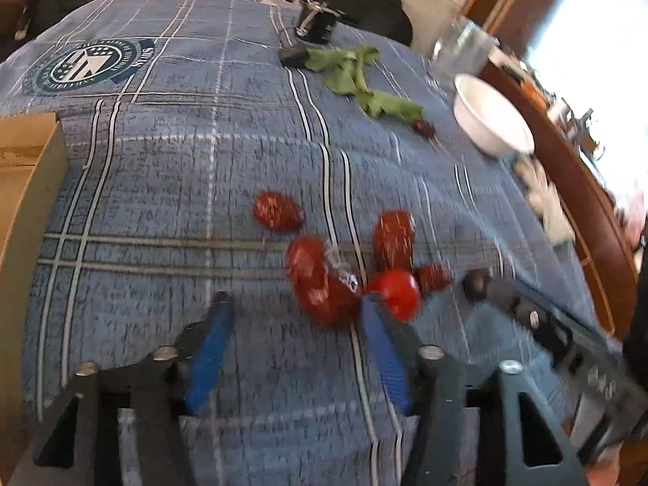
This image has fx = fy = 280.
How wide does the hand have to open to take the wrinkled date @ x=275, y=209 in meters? 0.02 metres
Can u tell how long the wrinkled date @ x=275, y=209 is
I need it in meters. 0.03 metres
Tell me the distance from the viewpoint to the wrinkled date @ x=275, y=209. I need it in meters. 0.15 metres
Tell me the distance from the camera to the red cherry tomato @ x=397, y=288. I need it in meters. 0.13 metres
